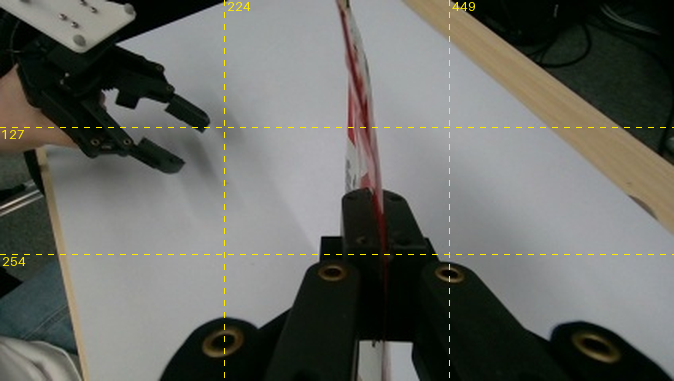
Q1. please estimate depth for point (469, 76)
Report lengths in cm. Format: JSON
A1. {"answer_cm": 41.7}

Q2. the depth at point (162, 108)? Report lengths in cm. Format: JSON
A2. {"answer_cm": 43.3}

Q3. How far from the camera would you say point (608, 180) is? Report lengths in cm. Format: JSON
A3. {"answer_cm": 33.9}

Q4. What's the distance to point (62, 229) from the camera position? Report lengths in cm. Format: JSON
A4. {"answer_cm": 36.3}

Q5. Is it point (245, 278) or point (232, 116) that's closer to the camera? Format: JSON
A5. {"answer": "point (245, 278)"}

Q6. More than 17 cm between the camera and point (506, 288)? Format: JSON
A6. {"answer": true}

